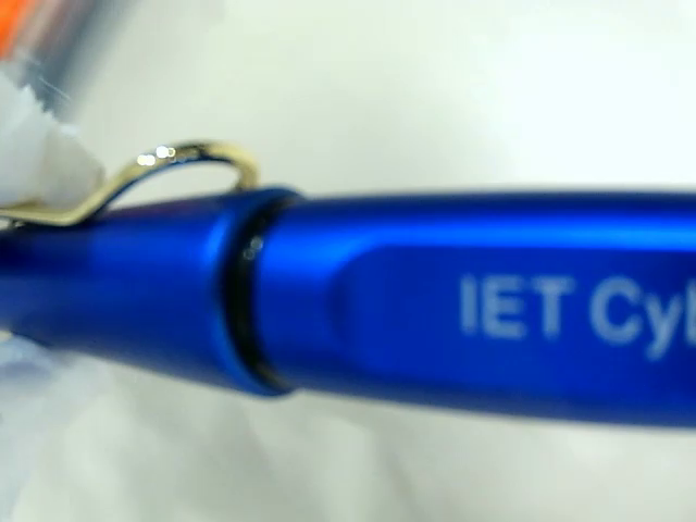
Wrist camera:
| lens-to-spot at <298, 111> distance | 3.2 inches |
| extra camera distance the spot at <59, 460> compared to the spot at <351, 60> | 1.3 inches |
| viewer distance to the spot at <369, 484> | 2.5 inches |
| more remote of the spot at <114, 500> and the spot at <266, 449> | The spot at <114, 500> |
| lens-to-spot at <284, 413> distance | 2.8 inches |
